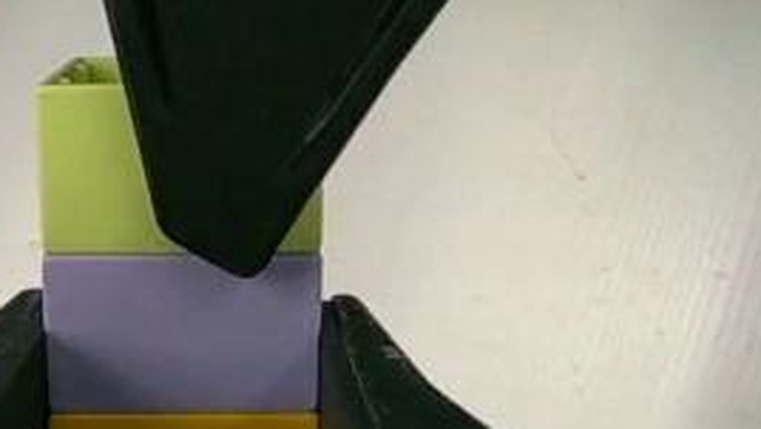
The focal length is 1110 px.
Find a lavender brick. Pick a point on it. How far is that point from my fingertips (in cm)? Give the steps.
Where the fingertips would meet: pixel (180, 320), depth ≈ 14.9 cm
Lavender brick: pixel (154, 333), depth ≈ 12.9 cm
Ahead = object depth − fingertip depth = 12.9 − 14.9 = -2.0 cm
Right of the fingertips ≈ -0.2 cm
Down from the fingertips ≈ -0.1 cm
Distance = √(ahead² + right² + down²) = √((-2.0)² + (-0.2)² + (-0.1)²) = 2.0 cm
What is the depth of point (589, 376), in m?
0.353
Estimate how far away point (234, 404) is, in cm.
13.0
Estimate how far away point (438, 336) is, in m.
0.376
